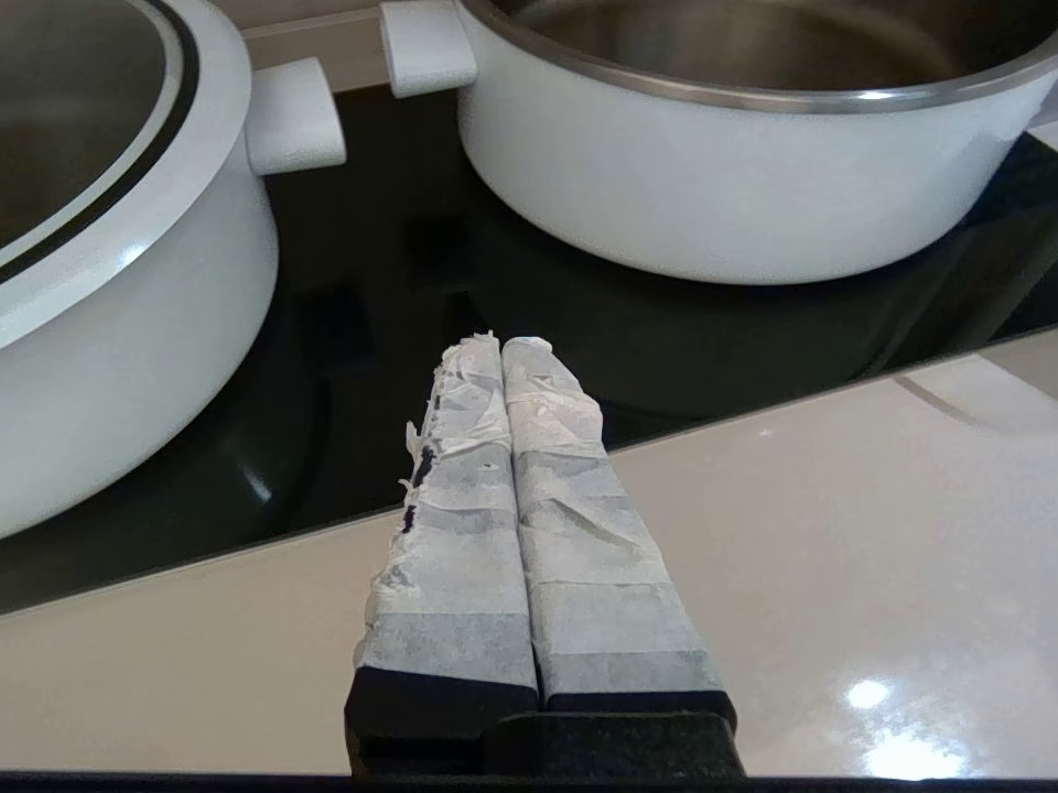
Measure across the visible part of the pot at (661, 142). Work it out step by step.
Physical size: about 27.5 cm
Edges: (462, 142), (1014, 142)
Size in pixels = 1014 - 462 = 552 px
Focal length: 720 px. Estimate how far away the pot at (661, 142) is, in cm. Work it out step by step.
Distance = focal length * physical size / size in pixels = 720 * 27.5 / 552 = 35.9 cm
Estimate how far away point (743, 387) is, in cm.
34.2
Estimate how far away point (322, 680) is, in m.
0.265
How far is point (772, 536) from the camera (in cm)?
29.4
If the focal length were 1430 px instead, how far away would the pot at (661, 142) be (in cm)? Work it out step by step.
Distance = focal length * physical size / size in pixels = 1430 * 27.5 / 552 = 71.2 cm
